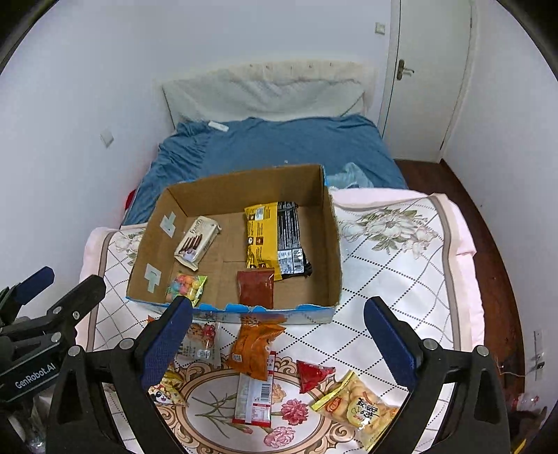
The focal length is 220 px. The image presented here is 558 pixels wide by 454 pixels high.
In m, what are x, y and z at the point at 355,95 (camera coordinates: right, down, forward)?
(0.548, -0.987, 1.215)

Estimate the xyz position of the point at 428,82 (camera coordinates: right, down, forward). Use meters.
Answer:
(1.207, -1.225, 1.065)

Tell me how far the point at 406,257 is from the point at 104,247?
0.65 metres

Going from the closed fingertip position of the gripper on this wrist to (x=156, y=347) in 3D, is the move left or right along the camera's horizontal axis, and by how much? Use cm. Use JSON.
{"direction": "left", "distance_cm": 4.9}

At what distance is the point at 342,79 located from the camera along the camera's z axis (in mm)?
1142

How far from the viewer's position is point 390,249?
1.041 ft

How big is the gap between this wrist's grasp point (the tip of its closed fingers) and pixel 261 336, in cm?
21.3

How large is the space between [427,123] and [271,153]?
1514mm

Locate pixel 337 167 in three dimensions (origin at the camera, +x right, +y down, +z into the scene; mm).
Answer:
(309, -351, 1040)

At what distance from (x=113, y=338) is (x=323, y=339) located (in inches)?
16.40

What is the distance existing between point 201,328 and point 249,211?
0.24m

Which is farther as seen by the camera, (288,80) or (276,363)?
(288,80)

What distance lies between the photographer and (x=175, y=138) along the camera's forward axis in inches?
49.37

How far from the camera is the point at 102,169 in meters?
0.74

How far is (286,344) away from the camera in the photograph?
1.049ft

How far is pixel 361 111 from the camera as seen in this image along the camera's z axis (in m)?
1.31

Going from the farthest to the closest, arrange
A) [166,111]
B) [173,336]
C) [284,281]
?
[166,111]
[284,281]
[173,336]

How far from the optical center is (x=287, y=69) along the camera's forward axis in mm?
1114

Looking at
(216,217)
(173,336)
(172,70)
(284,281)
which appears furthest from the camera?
(172,70)

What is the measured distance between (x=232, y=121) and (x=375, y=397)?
1.65 metres

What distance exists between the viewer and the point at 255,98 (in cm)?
127.1

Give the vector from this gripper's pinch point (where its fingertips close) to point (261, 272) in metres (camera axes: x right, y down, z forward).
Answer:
(-0.026, 0.023, 0.211)

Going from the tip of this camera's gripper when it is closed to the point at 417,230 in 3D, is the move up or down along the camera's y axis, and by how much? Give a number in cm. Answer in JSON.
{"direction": "up", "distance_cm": 4.6}

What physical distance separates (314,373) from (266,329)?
0.11m

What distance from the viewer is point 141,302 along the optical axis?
27.9 centimetres

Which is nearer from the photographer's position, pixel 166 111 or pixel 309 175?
pixel 309 175

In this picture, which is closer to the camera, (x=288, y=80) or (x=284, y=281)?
(x=284, y=281)
